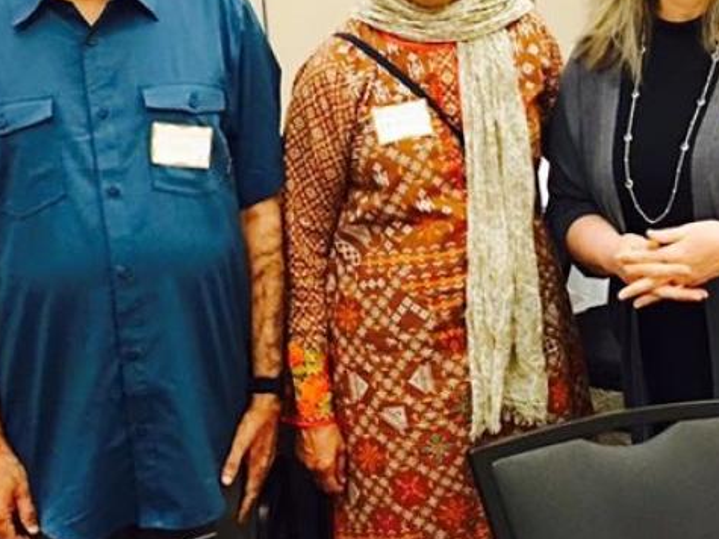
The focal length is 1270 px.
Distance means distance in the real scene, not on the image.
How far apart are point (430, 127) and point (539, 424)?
1.74 feet

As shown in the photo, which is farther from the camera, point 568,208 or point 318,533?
point 318,533

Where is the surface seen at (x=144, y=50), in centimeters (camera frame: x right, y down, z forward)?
(-31, -32, 184)

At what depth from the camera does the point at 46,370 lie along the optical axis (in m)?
1.87

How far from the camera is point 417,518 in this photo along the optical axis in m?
2.10

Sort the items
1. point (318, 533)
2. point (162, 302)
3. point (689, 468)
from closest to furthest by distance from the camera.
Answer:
point (689, 468) < point (162, 302) < point (318, 533)

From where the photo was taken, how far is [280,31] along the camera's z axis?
17.1 ft

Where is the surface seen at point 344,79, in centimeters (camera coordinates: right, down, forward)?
(-2, -30, 198)

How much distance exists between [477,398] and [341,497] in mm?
300

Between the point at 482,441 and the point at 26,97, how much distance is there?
0.90 metres

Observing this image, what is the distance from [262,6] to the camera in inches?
204

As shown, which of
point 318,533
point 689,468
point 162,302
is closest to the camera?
point 689,468

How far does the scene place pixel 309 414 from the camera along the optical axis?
2.08 metres

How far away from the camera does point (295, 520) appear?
3.13 meters

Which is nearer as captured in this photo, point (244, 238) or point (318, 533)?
point (244, 238)

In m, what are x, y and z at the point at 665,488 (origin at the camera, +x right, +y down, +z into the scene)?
(0.38, 0.27, 1.56)

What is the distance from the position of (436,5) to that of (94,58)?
54 centimetres

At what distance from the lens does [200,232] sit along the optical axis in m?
1.87

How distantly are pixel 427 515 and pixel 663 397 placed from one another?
433mm

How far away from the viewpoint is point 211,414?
1.95 metres

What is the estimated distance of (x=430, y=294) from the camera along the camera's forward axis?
202cm

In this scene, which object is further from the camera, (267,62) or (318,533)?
(318,533)

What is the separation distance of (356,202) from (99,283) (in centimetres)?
43
